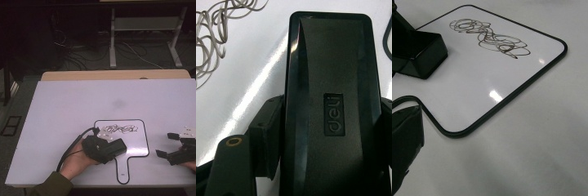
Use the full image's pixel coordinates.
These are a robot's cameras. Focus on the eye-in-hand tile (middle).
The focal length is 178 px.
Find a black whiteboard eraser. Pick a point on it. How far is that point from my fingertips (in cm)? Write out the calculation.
Where the fingertips would meet: at (328, 109), depth ≈ 11.4 cm
Black whiteboard eraser: at (330, 106), depth ≈ 7.8 cm
Forward = object depth - fingertip depth = 7.8 - 11.4 = -3.6 cm
Right of the fingertips ≈ -0.2 cm
Down from the fingertips ≈ -0.4 cm
Total distance = √(forward² + right² + down²) = √((-3.6)² + (-0.2)² + (-0.4)²) = 3.6 cm
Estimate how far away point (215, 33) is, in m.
0.128
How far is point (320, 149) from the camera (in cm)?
7.3
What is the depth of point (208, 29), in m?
0.129
